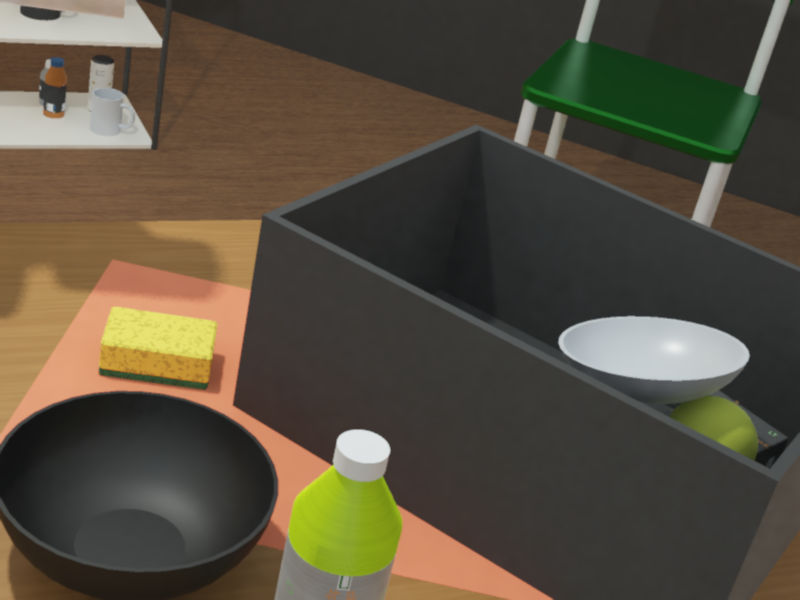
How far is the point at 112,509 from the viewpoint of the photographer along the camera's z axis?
2.885ft

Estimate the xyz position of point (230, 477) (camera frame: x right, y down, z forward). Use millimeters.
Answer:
(-116, 122, 888)

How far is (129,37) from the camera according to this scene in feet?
9.481

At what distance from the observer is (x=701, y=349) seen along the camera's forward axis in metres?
0.948

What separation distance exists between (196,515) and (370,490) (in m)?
0.207

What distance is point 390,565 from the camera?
74.8 centimetres

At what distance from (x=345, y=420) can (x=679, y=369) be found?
9.73 inches

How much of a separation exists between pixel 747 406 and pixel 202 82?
2564 millimetres

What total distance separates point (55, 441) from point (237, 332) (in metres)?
0.260

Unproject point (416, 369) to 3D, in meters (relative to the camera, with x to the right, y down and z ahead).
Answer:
(0.011, 0.048, 0.896)

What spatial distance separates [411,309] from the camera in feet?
2.891

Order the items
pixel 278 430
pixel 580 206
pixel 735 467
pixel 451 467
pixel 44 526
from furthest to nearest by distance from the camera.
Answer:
pixel 580 206 → pixel 278 430 → pixel 451 467 → pixel 44 526 → pixel 735 467

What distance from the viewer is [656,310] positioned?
1.109 metres

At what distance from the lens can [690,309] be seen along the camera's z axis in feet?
3.576

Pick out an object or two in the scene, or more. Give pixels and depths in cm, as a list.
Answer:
- bottle (343,528): 72.0 cm

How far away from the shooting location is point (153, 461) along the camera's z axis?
2.965ft

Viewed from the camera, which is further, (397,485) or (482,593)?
(397,485)

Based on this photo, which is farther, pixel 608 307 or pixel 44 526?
pixel 608 307
